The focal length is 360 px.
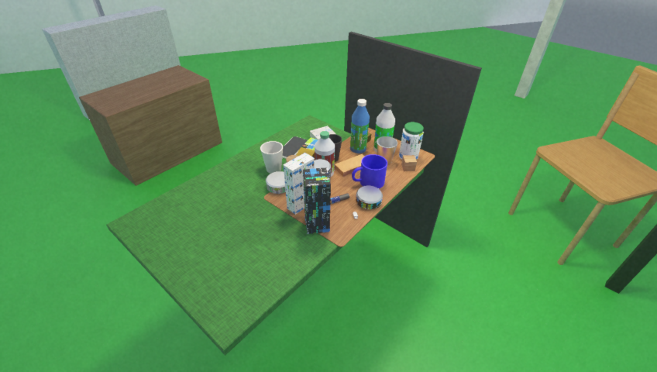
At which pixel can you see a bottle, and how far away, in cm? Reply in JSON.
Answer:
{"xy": [325, 149], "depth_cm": 118.1}

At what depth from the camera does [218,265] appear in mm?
969

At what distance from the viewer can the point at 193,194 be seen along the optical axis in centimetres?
118.7

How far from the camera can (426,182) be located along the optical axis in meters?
1.701

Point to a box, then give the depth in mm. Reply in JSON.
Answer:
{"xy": [349, 165], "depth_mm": 1280}

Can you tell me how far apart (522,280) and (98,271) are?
2109mm

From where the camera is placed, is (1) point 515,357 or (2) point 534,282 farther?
(2) point 534,282

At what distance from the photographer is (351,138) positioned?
1.353 meters

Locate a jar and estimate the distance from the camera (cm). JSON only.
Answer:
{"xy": [411, 139], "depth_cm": 126.3}

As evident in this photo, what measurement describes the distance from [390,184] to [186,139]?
1.682m

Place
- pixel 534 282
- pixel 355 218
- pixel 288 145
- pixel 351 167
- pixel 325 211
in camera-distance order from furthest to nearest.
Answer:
pixel 534 282 > pixel 288 145 > pixel 351 167 > pixel 355 218 > pixel 325 211

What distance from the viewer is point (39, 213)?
2079 millimetres

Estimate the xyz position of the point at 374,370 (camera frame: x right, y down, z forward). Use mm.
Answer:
(185, 739, 1435)

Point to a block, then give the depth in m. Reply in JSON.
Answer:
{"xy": [409, 163], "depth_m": 1.267}

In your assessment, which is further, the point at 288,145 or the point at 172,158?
the point at 172,158

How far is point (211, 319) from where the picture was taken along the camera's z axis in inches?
33.44

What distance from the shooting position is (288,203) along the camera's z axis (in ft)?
3.649

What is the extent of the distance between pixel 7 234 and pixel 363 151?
79.47 inches

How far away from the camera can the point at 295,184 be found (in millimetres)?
1044

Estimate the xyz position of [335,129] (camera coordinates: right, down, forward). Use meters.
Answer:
(0.031, -0.241, 1.511)

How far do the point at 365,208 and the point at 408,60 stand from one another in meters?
0.693
